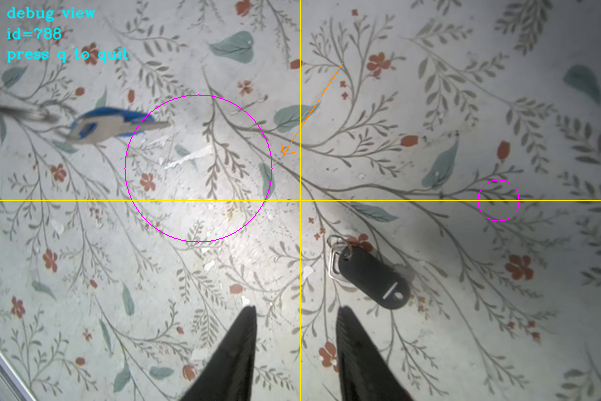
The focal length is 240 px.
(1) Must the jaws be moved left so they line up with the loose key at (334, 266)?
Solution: Nope.
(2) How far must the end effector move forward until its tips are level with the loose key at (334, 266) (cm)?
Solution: 5.6 cm.
